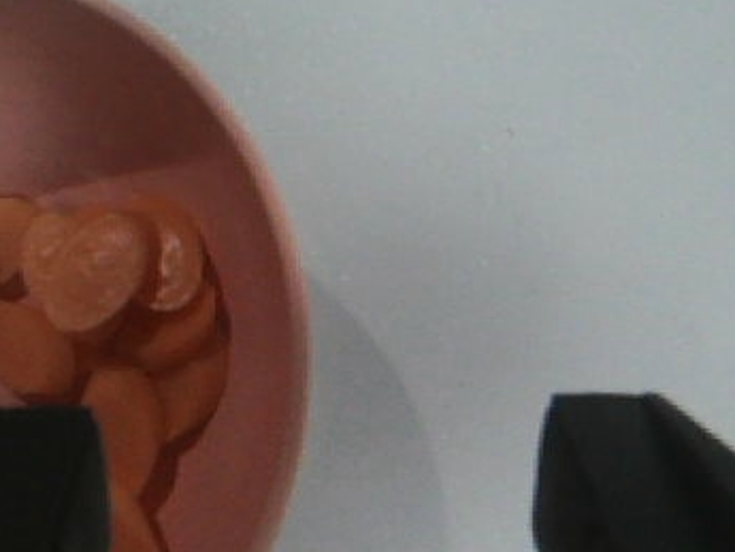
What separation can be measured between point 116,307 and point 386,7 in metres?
0.091

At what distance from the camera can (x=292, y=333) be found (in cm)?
18.9

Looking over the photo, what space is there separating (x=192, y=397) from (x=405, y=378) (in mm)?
46

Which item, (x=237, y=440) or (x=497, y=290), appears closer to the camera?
(x=237, y=440)

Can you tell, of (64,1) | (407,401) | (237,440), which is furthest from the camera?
(407,401)

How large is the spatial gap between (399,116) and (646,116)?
0.054 metres

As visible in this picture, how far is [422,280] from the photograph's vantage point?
22.9 centimetres

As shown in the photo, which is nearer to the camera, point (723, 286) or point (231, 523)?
point (231, 523)

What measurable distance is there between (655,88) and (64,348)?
138 mm

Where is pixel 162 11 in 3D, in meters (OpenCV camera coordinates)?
(-0.047, -0.060, 0.234)

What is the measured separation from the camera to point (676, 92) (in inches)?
9.16

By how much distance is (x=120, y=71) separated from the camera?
0.623 feet

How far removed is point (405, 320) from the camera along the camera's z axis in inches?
8.99

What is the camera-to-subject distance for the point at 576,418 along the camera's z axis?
0.111 metres

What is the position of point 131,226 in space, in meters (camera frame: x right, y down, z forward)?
(-0.048, -0.010, 0.208)

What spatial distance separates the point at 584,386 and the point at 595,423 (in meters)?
0.120

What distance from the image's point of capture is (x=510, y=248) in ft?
0.754

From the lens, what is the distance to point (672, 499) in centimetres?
9.9

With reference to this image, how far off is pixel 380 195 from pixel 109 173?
5.9 cm

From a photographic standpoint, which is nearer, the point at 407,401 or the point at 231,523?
the point at 231,523

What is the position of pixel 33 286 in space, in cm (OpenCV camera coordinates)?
(-6.8, 0.2, 21.0)

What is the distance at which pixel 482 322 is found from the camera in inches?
8.99

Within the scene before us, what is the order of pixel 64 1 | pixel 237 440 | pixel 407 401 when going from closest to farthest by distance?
pixel 64 1
pixel 237 440
pixel 407 401
